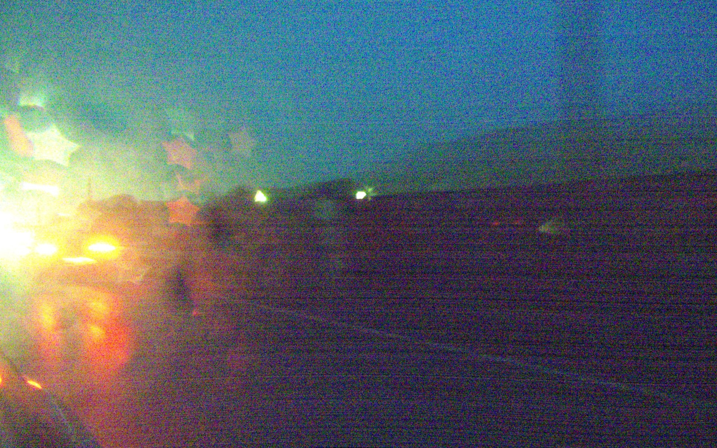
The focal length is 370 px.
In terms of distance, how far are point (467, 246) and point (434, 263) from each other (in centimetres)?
75

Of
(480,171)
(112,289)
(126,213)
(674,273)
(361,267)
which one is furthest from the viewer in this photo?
(126,213)

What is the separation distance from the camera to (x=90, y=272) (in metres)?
9.63

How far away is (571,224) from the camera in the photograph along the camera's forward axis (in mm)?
5698

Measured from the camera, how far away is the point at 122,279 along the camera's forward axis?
10.3 m

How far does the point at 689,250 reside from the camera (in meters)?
4.83

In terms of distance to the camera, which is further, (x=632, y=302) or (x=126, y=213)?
(x=126, y=213)

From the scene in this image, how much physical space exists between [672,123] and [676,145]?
13.2 inches

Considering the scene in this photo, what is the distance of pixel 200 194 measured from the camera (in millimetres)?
16109

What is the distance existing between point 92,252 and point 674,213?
12.0m

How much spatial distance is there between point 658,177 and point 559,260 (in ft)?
5.49

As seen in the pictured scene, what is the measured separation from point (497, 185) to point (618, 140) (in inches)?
71.3

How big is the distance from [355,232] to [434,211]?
82.4 inches

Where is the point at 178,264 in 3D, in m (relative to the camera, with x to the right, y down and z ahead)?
(-6.81, 1.57, 14.53)

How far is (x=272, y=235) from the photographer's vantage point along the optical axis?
10.8 m

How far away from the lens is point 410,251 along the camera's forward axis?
7624mm

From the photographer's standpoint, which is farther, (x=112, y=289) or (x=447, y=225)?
(x=112, y=289)

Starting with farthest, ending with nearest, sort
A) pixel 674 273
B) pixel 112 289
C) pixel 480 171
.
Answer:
pixel 112 289, pixel 480 171, pixel 674 273

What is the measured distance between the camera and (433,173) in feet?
23.8

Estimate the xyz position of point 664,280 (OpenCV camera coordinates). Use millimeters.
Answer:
(4175, 752, 4984)

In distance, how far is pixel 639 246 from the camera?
5.18m

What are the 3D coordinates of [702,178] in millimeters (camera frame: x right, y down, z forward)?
(4446, -551, 4733)

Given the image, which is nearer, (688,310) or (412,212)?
(688,310)
